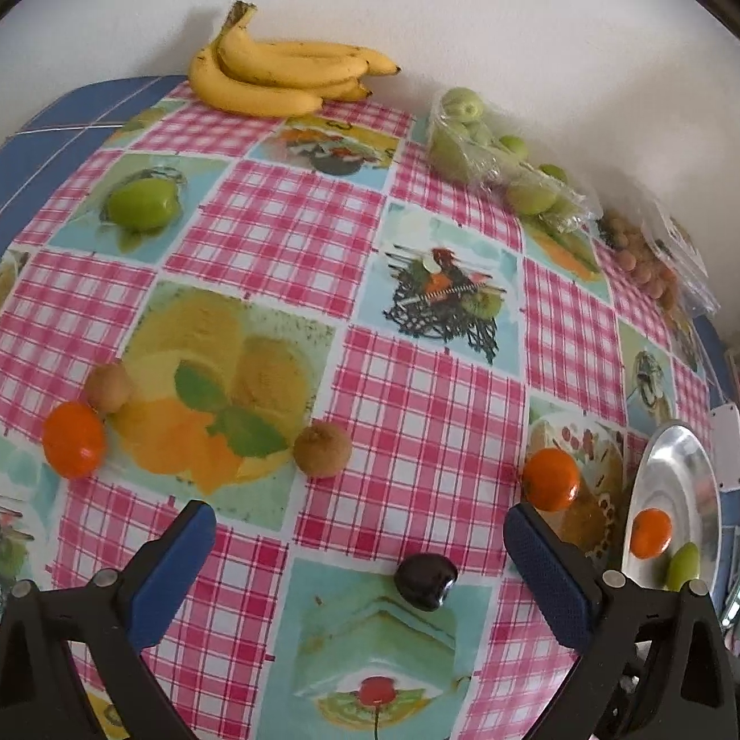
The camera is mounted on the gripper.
Query: For someone standing across from the camera and looking straight back at it, is the green fruit near x=144, y=204 to the left or right of the dark heart-shaped cherry near x=423, y=579?
Result: Right.
Query: If the brown round kiwi-like fruit near x=321, y=451 is towed to the right on screen, is it being pulled toward the green fruit near x=144, y=204?
Result: No.
Query: If paint floods the photo upward from the bottom, does the brown round kiwi-like fruit near x=321, y=451 stay clear of it longer than the green fruit near x=144, y=204?
Result: No.
